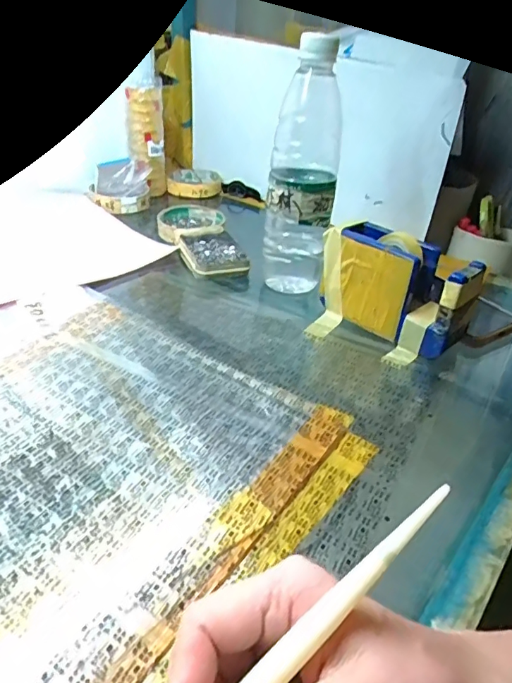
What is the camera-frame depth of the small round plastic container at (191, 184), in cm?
79.0
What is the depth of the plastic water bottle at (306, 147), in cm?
47.0
